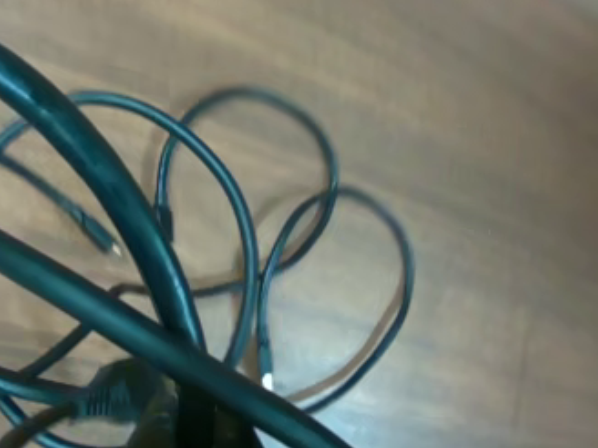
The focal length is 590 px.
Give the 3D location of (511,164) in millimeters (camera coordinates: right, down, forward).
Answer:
(167, -48, 508)

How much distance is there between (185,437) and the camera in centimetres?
7.8

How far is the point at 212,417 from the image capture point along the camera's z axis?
7.9 cm

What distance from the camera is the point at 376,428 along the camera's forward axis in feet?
1.32

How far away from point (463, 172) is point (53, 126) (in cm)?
43.3

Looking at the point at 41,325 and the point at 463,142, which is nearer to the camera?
the point at 41,325

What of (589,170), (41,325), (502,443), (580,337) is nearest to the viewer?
(41,325)

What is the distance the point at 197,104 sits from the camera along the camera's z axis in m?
0.35

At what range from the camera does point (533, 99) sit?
21.03 inches

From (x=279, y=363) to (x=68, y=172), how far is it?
0.559 feet

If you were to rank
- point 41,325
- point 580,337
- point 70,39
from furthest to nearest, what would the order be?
point 580,337 > point 70,39 > point 41,325

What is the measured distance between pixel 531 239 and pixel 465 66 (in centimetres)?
14.9

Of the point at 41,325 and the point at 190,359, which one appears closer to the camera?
the point at 190,359

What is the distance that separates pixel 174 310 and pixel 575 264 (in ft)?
1.71

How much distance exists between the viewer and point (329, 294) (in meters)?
0.39

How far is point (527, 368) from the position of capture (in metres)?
0.49

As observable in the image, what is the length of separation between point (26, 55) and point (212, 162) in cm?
12.1

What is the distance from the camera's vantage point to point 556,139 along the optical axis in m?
0.55

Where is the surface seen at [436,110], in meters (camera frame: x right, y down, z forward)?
(0.101, -0.086, 0.468)

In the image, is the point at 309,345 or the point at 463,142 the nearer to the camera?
the point at 309,345

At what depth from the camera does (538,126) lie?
0.53 metres

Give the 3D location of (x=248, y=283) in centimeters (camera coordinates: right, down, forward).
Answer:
(-3.2, 3.6, 35.8)

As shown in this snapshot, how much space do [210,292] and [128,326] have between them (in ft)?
0.89
